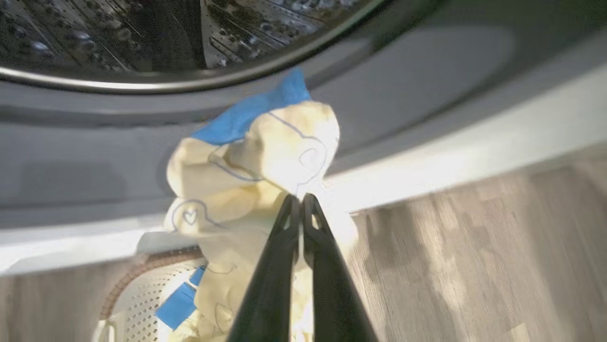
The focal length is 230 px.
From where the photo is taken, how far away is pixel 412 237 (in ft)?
1.881

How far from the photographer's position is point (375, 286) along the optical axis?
51.0 cm

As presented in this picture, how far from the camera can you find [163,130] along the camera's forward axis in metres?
0.159

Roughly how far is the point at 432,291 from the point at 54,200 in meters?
0.668

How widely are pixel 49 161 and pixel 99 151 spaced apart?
0.077 feet

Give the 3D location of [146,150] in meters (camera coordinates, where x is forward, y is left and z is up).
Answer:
(0.151, 0.103, 0.011)

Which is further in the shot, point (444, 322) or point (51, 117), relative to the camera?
point (444, 322)

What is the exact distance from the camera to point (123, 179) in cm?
14.0

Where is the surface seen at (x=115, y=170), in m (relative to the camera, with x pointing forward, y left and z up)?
(0.139, 0.115, -0.002)

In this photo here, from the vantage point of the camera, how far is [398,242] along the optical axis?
560mm

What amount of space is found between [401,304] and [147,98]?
0.599 metres

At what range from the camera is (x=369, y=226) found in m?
0.555

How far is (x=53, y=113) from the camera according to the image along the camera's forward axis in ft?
0.430

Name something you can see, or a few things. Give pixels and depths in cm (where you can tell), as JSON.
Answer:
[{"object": "drum", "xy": [94, 28]}, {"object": "cream garment", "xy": [251, 162]}, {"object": "washing machine", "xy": [94, 156], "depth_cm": 13.5}]

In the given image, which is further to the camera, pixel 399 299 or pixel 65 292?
pixel 399 299

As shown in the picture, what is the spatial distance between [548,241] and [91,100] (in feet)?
3.605

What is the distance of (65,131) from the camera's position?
132 mm

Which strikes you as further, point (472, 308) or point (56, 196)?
point (472, 308)
